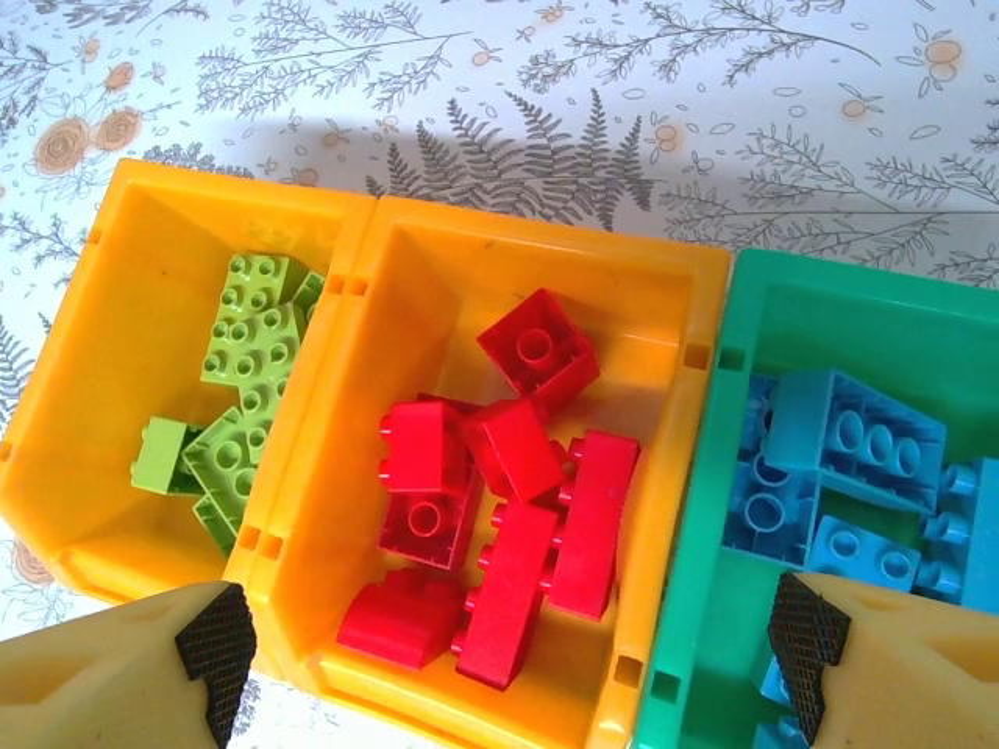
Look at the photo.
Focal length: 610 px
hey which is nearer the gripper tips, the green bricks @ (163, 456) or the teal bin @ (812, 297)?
It's the teal bin.

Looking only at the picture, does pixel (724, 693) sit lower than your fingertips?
Yes.

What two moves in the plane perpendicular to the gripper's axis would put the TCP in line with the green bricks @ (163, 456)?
You'd move 5.8 inches to the left and 2.8 inches down.

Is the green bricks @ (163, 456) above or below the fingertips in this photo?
In the photo, the green bricks @ (163, 456) is above the fingertips.

